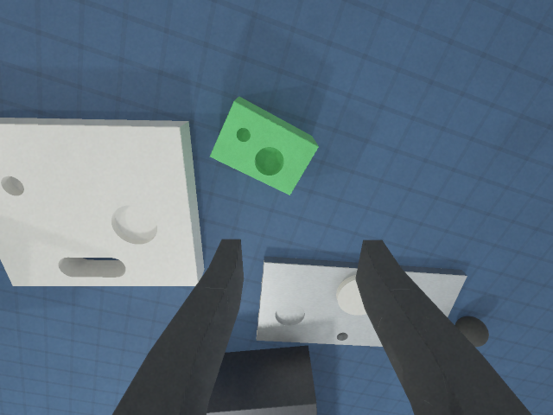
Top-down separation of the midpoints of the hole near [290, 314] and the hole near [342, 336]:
0.068 m
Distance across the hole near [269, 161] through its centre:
0.021 m
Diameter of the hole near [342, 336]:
0.013 m
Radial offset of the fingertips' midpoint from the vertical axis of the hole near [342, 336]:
0.204 m
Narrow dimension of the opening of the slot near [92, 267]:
0.021 m
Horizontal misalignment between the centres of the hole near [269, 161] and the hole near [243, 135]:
0.026 m
